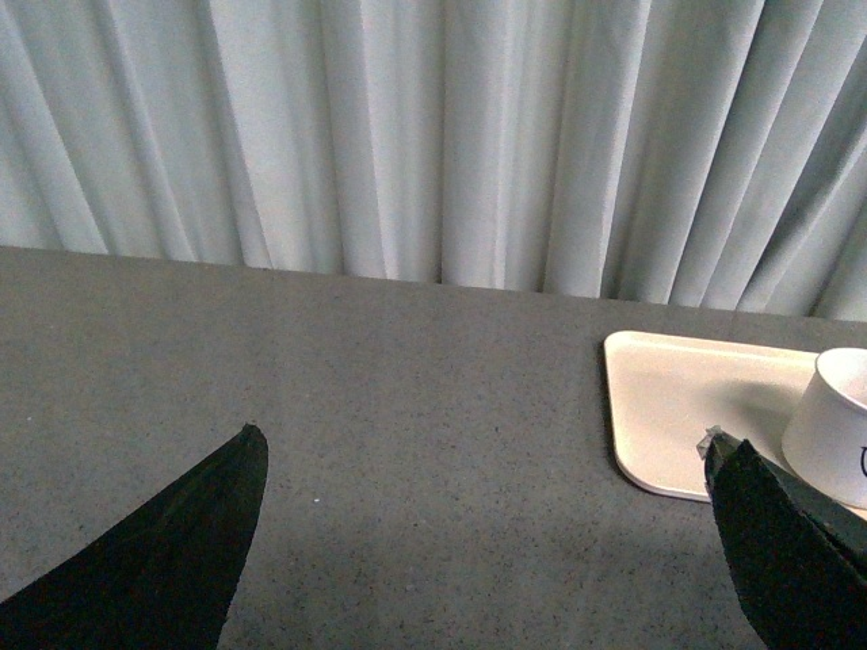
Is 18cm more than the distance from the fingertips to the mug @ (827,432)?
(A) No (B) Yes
(A) No
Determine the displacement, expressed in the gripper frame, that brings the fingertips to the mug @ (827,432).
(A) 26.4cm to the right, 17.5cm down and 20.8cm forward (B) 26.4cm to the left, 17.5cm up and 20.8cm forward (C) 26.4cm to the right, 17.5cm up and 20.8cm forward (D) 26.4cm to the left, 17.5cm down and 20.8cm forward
(A) 26.4cm to the right, 17.5cm down and 20.8cm forward
